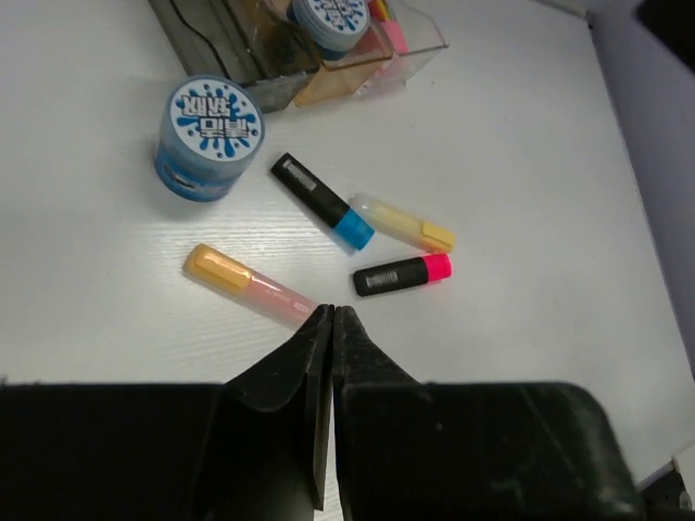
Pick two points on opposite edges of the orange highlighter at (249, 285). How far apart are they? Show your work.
Physical size ≈ 2.5 cm
Endpoints: (241, 302), (257, 272)
Size in the image = √((257 - 241)² + (302 - 272)²) = 34 px
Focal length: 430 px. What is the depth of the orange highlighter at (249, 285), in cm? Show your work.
Distance from the camera = focal length · physical size / size in the image = 430 · 2.5 / 34 = 31.6 cm
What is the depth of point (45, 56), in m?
0.297
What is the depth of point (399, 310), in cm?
39.8
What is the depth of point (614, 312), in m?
0.572
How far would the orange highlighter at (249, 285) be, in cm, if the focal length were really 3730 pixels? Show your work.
Distance from the camera = focal length · physical size / size in the image = 3730 · 2.5 / 34 = 274.3 cm
